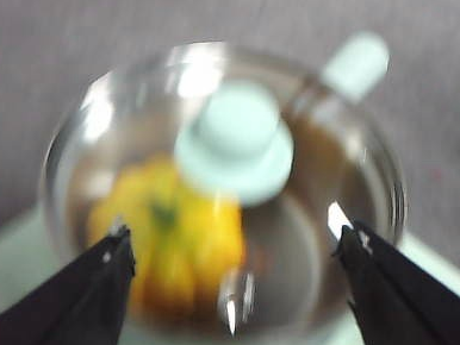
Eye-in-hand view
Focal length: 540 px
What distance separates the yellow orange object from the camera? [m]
0.248
